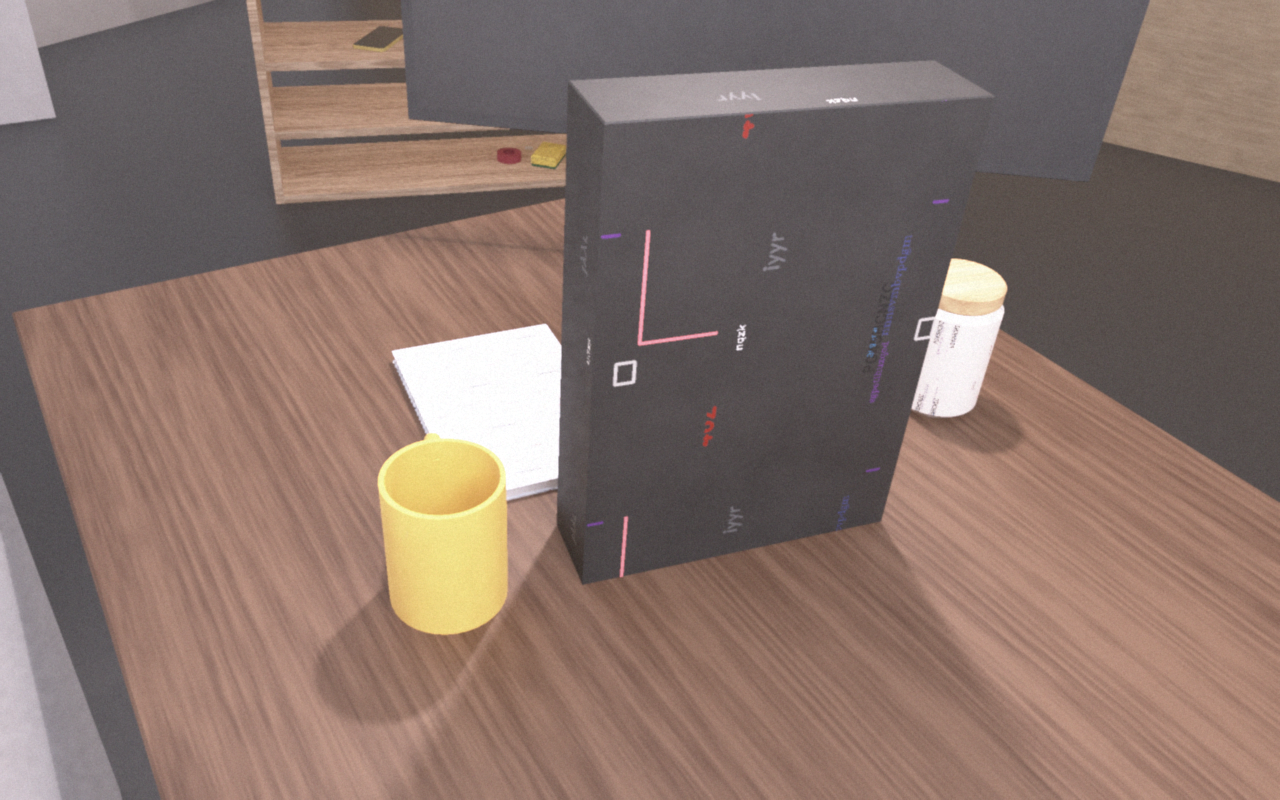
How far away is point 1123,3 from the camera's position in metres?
0.808

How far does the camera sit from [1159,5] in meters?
2.802

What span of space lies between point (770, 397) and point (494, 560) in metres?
0.180

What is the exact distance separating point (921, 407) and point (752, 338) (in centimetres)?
27.3

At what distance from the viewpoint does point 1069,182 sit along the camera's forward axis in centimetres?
277.2

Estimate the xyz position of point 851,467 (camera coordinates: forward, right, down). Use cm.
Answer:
(65.4, 13.2, 4.2)

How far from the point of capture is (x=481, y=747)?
0.536 meters

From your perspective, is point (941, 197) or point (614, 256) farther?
point (941, 197)

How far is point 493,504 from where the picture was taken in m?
0.559

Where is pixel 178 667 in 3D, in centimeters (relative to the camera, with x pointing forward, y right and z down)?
(56.4, -24.8, 14.4)

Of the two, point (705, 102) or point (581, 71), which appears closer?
point (705, 102)

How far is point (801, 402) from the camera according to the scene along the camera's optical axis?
606 mm

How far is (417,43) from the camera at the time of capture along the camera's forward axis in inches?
34.18

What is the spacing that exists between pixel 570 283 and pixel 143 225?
200.1cm

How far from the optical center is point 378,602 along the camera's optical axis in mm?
610

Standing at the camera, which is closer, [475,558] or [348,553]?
[475,558]

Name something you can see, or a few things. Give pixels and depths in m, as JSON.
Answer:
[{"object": "box", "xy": [749, 300], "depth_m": 0.549}, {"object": "mug", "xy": [445, 551], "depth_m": 0.557}]

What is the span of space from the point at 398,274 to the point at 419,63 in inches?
7.03
